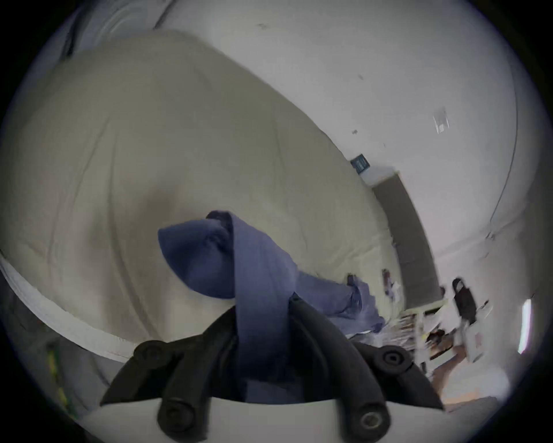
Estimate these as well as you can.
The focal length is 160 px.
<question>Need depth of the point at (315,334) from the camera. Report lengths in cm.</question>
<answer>6.1 cm or so.</answer>
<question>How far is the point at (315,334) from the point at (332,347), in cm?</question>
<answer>approx 1.1 cm</answer>
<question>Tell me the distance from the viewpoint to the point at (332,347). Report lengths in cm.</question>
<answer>Looks like 5.2 cm.</answer>
